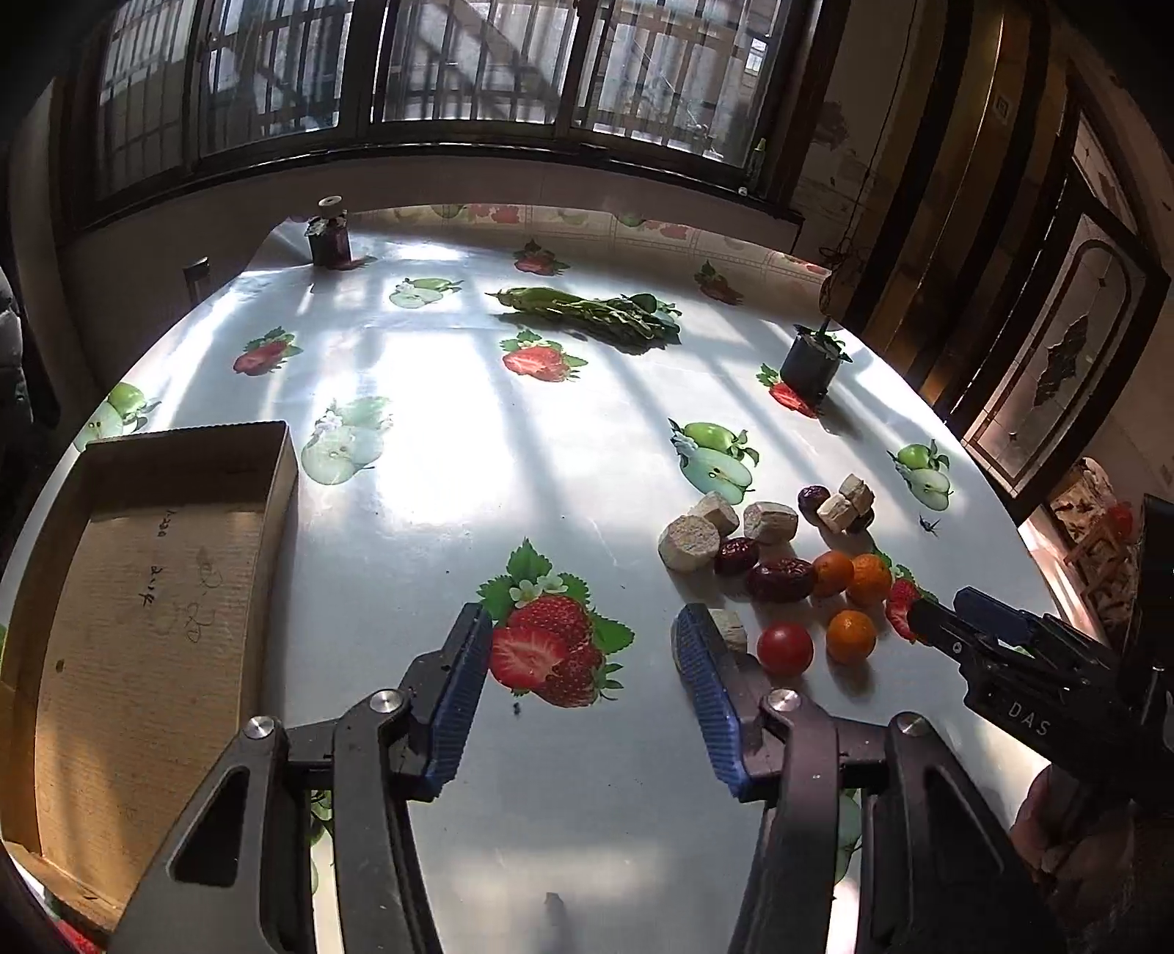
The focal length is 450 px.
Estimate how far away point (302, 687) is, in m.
0.17
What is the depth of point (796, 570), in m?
0.24
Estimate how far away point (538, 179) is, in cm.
98.2
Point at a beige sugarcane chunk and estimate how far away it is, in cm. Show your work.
Pixel: (690, 541)
Edge pixels: (662, 561), (713, 527)
Apparent size = sqrt((713 - 662)**2 + (561 - 527)**2) = 61 px
Physical size ~ 3.5 cm
Distance = focal length * physical size / apparent size = 450 * 3.5 / 61 = 25.8 cm
